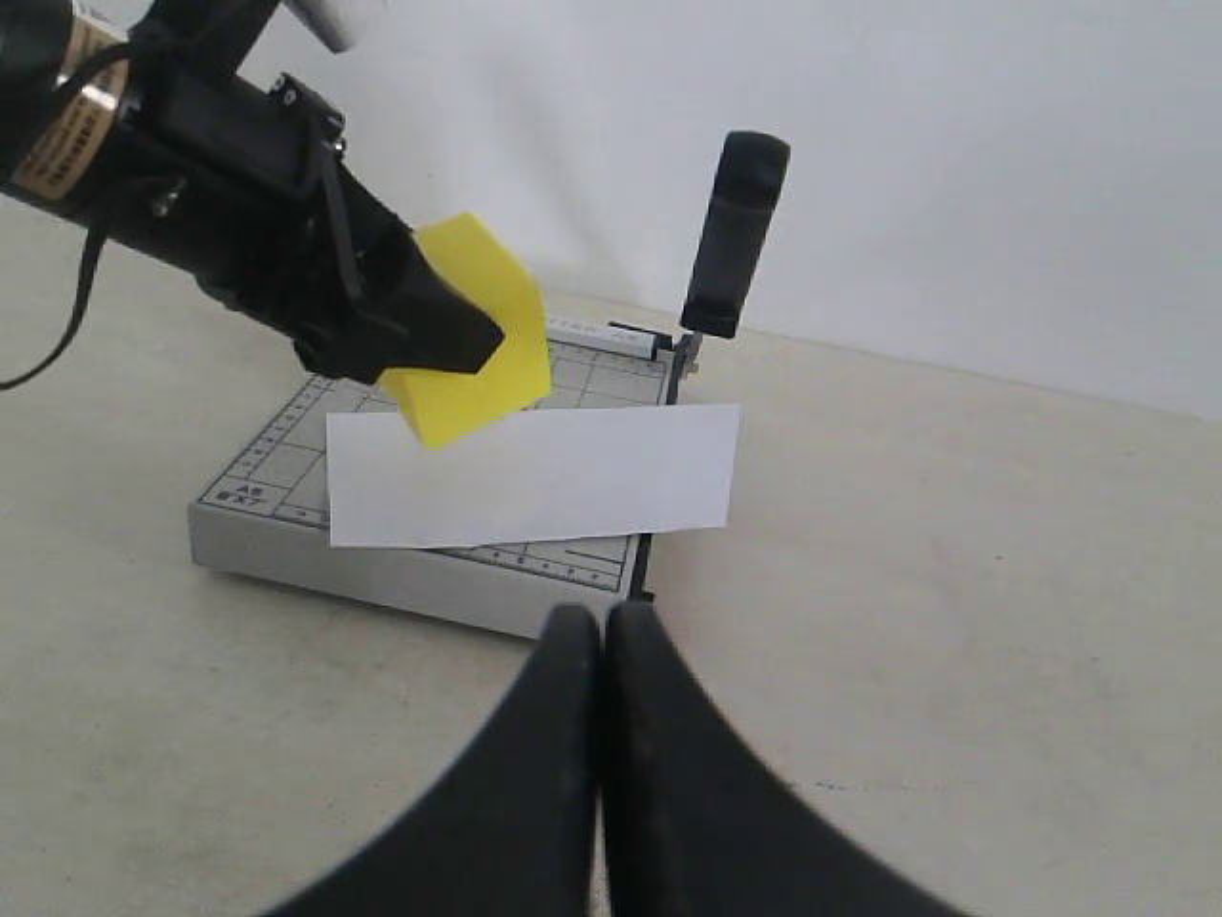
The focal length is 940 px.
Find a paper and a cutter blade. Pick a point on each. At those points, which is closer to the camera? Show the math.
Paper: at (575, 480), depth ≈ 42.1 cm
Cutter blade: at (736, 213), depth ≈ 24.6 cm
Comparison: 24.6 < 42.1
Closer: cutter blade
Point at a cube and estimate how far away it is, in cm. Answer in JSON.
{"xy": [512, 325], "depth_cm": 35.1}
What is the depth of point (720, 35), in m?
0.586
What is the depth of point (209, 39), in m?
0.259
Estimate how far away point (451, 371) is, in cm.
34.2
